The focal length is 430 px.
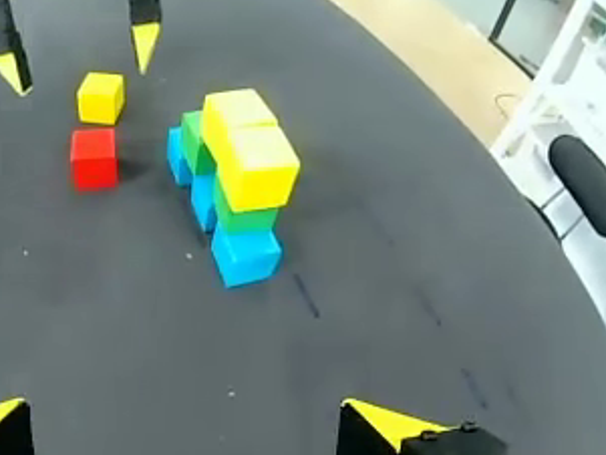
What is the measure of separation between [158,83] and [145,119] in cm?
5.5

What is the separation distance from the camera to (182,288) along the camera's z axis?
24.1cm

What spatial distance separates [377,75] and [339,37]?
0.086m

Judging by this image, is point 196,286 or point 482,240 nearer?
point 196,286

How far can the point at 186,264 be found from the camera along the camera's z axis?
0.251m

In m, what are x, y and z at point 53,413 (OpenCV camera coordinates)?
(-0.123, 0.095, 0.174)

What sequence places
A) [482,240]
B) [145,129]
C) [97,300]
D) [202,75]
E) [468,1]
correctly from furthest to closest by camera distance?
[468,1]
[202,75]
[482,240]
[145,129]
[97,300]

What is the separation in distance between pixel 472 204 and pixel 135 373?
313 mm

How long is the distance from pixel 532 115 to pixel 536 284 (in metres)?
1.277

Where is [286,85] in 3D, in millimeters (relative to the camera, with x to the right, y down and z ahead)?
(-11, -138, 401)

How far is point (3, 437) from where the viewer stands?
0.223 feet

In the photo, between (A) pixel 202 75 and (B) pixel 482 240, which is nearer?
(B) pixel 482 240

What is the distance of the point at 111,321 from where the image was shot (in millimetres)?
215

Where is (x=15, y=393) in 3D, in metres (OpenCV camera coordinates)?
(-0.146, 0.087, 0.172)

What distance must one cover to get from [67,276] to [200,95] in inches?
8.16

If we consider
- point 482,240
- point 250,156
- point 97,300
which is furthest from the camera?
point 482,240

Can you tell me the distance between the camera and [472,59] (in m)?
2.359

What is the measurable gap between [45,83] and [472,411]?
1.423ft

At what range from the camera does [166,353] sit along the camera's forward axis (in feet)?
0.702

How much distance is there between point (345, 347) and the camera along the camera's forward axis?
249 mm

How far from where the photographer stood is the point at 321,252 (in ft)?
0.943

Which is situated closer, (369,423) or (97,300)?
(369,423)

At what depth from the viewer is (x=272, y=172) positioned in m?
0.199
